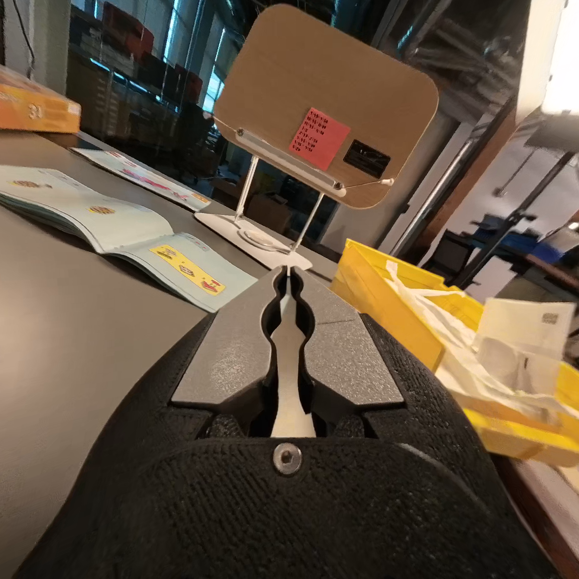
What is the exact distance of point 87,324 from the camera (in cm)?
17.6

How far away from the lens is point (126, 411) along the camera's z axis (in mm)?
63

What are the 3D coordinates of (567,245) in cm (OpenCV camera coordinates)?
(180.3, -28.9, 157.6)

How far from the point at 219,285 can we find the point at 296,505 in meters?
0.271

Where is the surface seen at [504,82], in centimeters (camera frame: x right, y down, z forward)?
(227.4, -218.1, 256.3)

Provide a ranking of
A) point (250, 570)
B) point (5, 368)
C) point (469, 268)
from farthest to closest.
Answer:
point (469, 268)
point (5, 368)
point (250, 570)

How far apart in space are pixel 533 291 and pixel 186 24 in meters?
7.344

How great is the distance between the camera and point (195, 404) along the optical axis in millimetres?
65

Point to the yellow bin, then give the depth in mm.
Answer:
(388,313), 252 mm

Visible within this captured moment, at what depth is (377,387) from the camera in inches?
2.68

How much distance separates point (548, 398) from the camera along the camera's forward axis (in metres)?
0.196

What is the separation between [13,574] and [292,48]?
2.004 ft

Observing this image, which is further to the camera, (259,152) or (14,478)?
(259,152)

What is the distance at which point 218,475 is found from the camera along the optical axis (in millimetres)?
48

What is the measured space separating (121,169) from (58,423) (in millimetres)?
516

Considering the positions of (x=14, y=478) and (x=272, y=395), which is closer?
(x=14, y=478)

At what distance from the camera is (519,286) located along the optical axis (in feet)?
12.108

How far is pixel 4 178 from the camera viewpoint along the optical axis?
272mm
